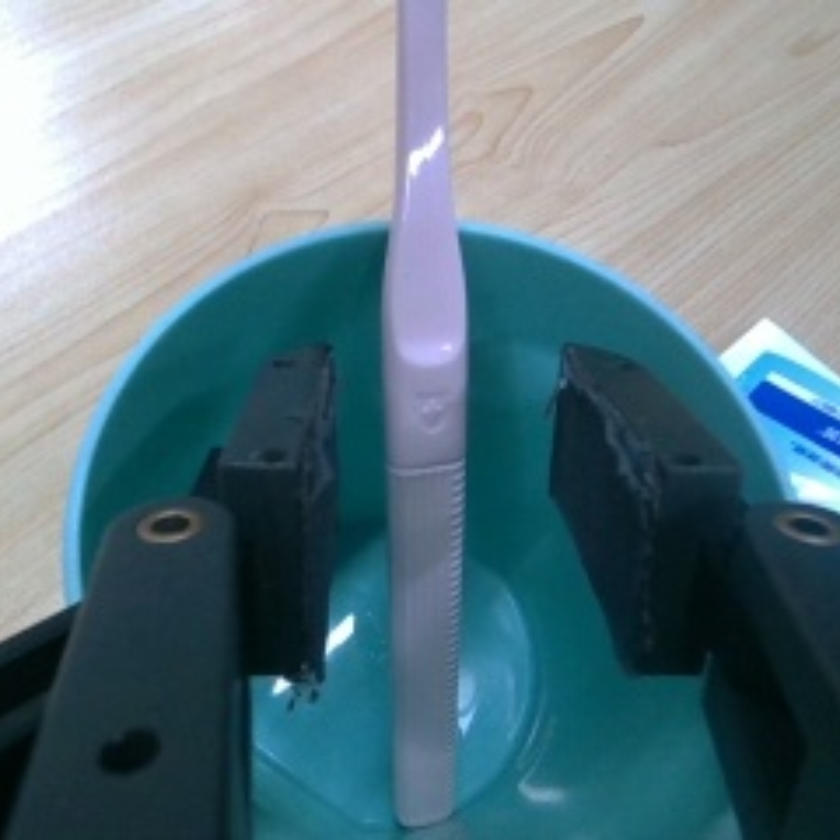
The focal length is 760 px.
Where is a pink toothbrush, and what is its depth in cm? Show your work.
Pixel: (421, 351)
Endpoints: (386, 413), (467, 413)
Apparent size = 467 - 386 = 81 px
Actual size ≈ 1.0 cm
Depth = focal length · actual size / apparent size = 760 · 1.0 / 81 = 9.4 cm
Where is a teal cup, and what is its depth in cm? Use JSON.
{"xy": [183, 369], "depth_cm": 10.2}
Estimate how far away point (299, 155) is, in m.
0.251
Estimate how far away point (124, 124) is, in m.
0.250
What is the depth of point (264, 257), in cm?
10.3
